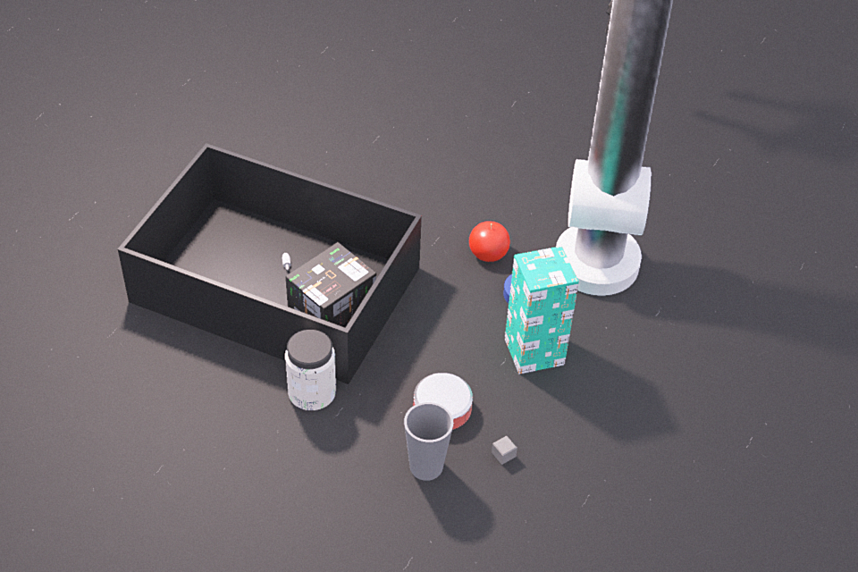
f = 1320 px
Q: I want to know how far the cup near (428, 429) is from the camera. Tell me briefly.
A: Looks like 1.84 m.
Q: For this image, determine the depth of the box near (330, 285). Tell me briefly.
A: About 1.99 m.
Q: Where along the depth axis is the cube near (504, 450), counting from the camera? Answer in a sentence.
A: I'd say 1.86 m.
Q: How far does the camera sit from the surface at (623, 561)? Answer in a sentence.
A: Its depth is about 1.77 m.
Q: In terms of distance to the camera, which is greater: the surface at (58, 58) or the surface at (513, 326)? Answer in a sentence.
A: The surface at (58, 58) is further.
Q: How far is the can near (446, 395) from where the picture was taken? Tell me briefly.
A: Depth: 1.91 m.
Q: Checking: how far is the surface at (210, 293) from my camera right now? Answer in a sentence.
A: It's 1.94 m away.
